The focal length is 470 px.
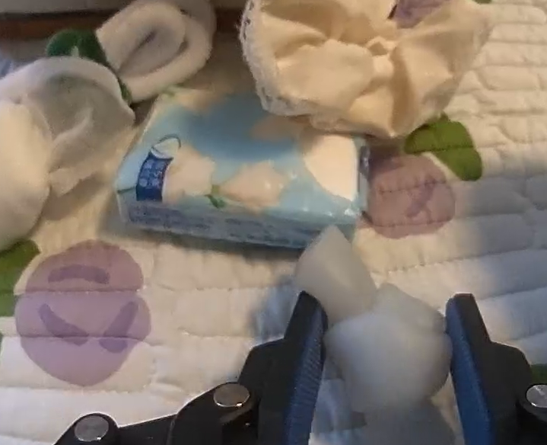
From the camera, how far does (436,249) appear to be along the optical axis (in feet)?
0.474

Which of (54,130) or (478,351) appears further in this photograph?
(54,130)

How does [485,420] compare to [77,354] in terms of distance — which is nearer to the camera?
[485,420]

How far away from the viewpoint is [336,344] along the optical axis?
0.378 feet

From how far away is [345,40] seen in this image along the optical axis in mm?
128

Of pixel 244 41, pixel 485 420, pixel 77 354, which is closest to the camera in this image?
pixel 485 420

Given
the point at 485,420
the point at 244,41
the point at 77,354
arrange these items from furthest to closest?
the point at 77,354, the point at 244,41, the point at 485,420

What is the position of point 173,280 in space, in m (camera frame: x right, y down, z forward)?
(-0.031, 0.018, 0.140)

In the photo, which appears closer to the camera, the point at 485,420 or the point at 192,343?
the point at 485,420

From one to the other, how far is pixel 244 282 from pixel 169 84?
70mm

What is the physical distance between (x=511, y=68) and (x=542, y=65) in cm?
1.9

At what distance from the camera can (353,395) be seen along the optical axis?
0.113m

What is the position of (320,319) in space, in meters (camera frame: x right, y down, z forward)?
(0.011, 0.024, 0.113)

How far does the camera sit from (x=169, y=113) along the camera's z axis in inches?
5.59

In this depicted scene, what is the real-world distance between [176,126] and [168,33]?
35 millimetres

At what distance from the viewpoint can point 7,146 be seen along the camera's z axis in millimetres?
120

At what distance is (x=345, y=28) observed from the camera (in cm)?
12.5

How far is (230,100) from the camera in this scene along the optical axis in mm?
145

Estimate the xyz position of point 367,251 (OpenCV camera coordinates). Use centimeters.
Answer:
(2.9, 0.9, 14.3)

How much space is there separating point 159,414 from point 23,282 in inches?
2.43

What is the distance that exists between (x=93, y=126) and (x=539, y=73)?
0.191 meters

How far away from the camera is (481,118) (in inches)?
6.64

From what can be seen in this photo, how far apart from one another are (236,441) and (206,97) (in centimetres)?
10.5
